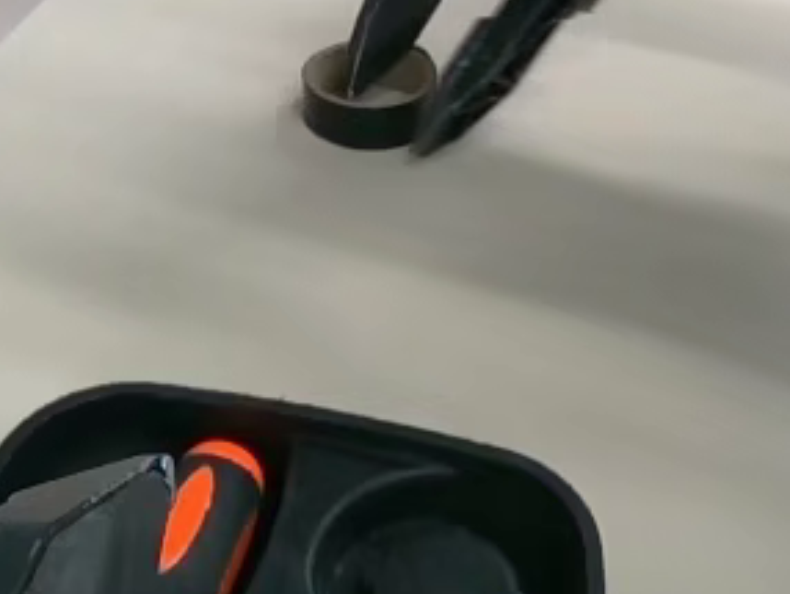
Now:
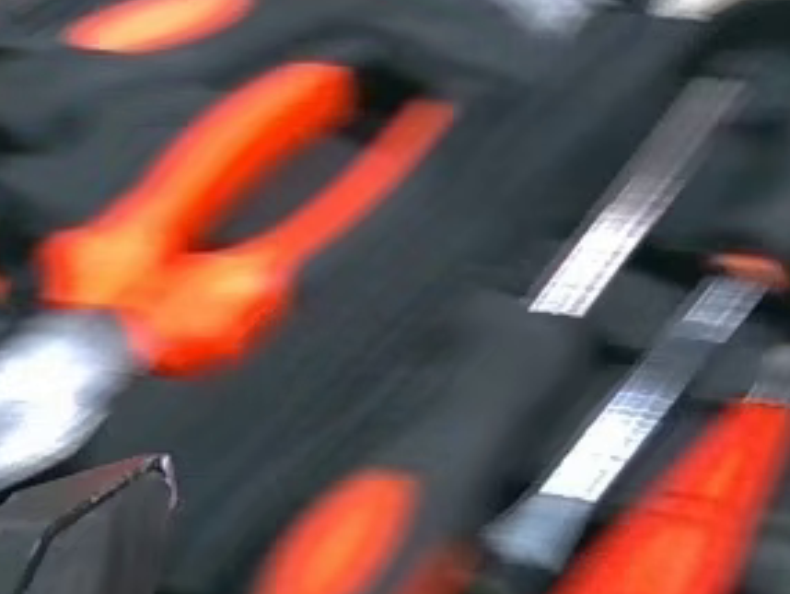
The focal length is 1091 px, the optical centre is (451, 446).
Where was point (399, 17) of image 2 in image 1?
out of view
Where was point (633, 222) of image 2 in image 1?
out of view
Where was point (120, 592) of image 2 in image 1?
on the gripper
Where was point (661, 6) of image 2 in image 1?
out of view
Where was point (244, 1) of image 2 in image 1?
out of view
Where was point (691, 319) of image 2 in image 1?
out of view
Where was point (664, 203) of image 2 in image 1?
out of view
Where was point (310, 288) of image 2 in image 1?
out of view
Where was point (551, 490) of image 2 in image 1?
out of view
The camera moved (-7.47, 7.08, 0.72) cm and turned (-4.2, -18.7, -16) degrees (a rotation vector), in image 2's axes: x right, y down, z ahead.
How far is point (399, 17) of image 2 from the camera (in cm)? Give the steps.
Same point in image 1: out of view, so can't triangulate
Depth by eye ≈ 26.7 cm
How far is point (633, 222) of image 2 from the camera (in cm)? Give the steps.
Same point in image 1: out of view, so can't triangulate
Depth by eye ≈ 22.6 cm
